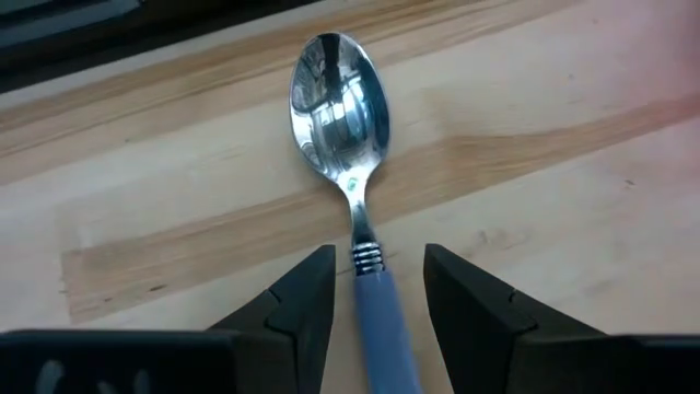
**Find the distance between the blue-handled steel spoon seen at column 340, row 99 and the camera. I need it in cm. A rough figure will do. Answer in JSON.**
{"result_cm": 13}

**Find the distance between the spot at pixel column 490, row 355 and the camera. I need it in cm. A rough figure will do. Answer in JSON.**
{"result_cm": 7}

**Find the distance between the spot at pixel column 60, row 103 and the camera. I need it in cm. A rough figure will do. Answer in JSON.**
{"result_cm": 13}

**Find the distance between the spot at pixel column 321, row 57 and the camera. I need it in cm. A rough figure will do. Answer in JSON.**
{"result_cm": 13}

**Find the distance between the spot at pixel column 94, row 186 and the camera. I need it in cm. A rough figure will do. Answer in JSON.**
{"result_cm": 13}

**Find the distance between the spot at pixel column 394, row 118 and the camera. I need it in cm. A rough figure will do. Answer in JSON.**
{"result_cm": 13}

